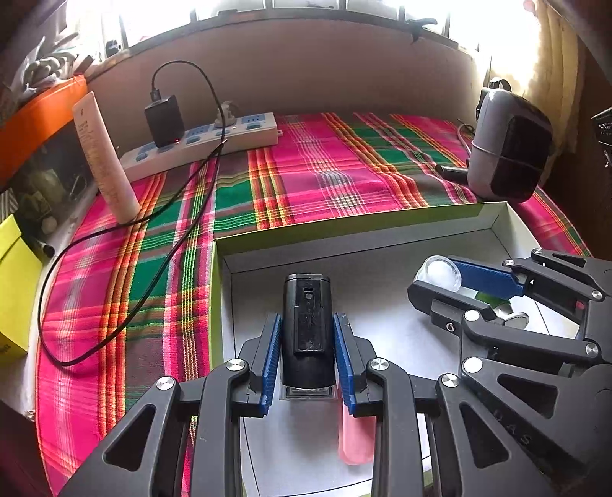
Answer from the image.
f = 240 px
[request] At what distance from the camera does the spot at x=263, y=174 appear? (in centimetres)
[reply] 23 cm.
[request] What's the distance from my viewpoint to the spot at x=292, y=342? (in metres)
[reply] 0.10 m.
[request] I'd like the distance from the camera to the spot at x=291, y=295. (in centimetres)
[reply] 12 cm.
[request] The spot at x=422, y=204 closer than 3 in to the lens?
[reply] No.
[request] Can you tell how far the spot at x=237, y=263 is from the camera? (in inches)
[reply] 6 in.
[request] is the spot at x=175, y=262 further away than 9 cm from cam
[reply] Yes.
